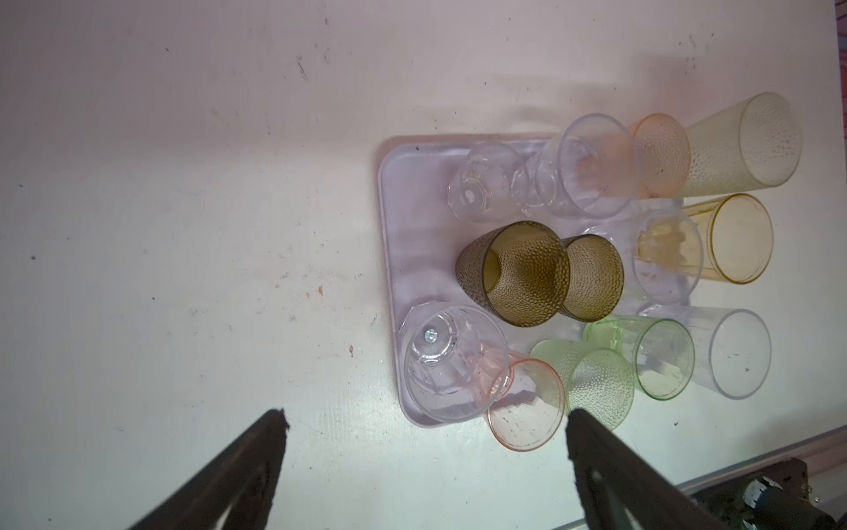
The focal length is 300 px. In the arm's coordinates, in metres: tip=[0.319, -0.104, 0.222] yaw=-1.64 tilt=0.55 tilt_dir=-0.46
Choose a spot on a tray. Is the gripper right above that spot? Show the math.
Tray: pixel (425, 236)
Where the gripper would land: (373, 323)
Offset right in the picture ≈ 0.052 m
Offset up in the picture ≈ 0.083 m
Picture right, in the arm's axes = (cos(yaw), sin(yaw)) = (cos(-1.64), sin(-1.64)) = (-0.069, -0.998)
Picture up, in the arm's axes = (-sin(yaw), cos(yaw)) = (0.998, -0.069)
Move = offset right × picture right + offset up × picture up = 0.052 × (-0.069, -0.998) + 0.083 × (0.998, -0.069) = (0.079, -0.058) m
New position = tip + move = (0.319, -0.104) + (0.079, -0.058) = (0.398, -0.162) m
Distance to move = √(0.079² + (-0.058)²) = 0.098 m
Lined up (within 0.02 m)? 0.098 ≥ 0.02, so no
